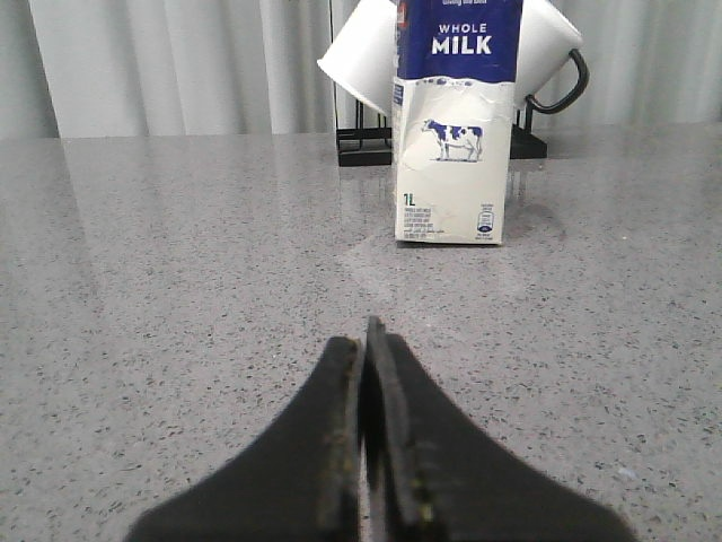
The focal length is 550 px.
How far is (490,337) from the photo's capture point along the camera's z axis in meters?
0.28

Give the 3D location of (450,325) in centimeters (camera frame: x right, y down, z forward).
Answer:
(4.7, 4.2, 29.1)

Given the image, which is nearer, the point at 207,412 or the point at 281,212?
the point at 207,412

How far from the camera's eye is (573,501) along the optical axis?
62 millimetres

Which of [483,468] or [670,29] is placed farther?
[670,29]

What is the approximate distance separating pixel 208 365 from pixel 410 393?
0.646 ft

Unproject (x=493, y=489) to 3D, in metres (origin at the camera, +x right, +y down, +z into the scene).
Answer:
(0.015, 0.028, 0.065)

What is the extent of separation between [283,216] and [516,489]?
0.41 metres

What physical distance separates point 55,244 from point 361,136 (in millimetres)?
382

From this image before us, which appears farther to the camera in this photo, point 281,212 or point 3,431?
point 281,212

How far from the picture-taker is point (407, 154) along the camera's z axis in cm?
35.8

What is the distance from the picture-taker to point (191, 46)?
72.9 cm

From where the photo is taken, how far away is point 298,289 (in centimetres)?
33.5

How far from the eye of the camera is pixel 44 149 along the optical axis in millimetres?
710

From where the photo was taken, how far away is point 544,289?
0.33m

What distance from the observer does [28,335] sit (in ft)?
0.98

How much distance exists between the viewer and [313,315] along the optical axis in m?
0.31

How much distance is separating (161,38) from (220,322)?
556mm

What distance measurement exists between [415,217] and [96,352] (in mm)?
206

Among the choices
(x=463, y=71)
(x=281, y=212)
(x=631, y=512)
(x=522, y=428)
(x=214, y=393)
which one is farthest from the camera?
(x=281, y=212)

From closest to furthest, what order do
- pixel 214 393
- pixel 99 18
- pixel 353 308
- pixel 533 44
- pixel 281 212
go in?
pixel 214 393 < pixel 353 308 < pixel 281 212 < pixel 533 44 < pixel 99 18

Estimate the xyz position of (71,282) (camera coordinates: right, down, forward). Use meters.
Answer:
(-0.185, 0.024, 0.355)

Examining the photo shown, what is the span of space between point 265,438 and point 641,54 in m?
0.81
